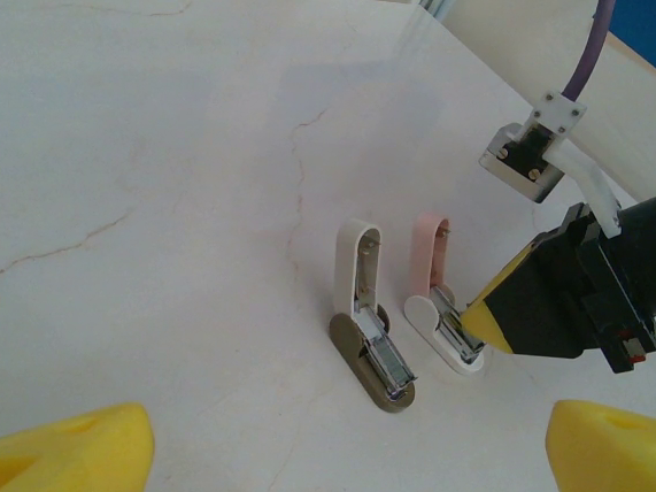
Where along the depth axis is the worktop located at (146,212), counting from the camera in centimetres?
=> 28.0 cm.
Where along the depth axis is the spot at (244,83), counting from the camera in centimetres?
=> 41.1 cm.
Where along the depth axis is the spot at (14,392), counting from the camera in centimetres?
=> 19.4 cm.
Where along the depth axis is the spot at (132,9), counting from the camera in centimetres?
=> 41.2 cm.
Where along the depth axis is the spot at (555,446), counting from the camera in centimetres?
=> 8.8 cm.
